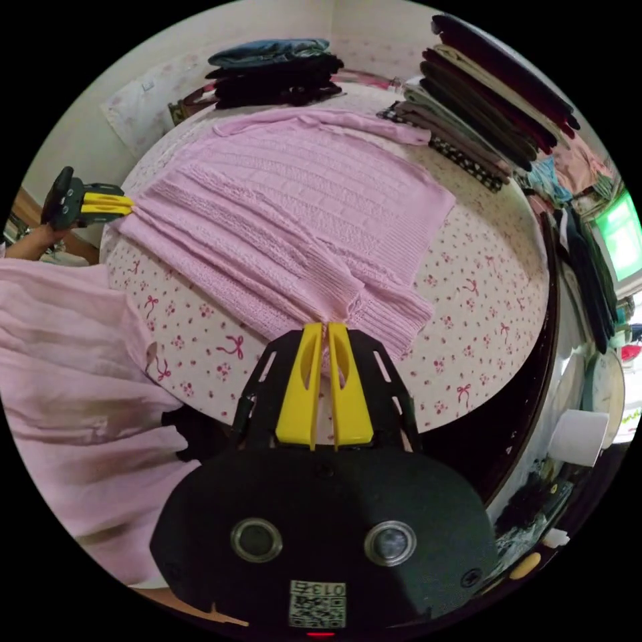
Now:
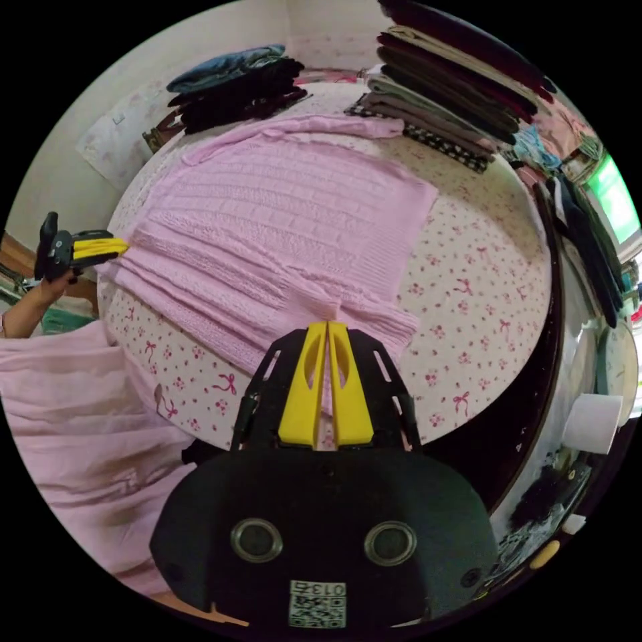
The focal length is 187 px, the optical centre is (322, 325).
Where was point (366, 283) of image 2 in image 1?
[387, 266]
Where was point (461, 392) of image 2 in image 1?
[463, 383]
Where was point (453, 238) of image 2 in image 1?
[465, 243]
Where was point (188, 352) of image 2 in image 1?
[194, 310]
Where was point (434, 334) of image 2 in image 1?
[444, 323]
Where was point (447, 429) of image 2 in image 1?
[449, 417]
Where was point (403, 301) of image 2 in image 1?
[419, 289]
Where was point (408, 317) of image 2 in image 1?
[424, 302]
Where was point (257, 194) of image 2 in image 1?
[289, 170]
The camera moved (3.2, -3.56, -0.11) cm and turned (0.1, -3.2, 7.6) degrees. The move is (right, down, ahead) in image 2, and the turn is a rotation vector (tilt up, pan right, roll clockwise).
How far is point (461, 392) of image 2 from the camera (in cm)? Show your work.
In image 1: (463, 383)
Lens distortion: too large to triangulate
Depth ≈ 19.6 cm
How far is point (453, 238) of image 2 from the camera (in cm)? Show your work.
In image 1: (465, 243)
Lens distortion: too large to triangulate
Depth ≈ 23.5 cm
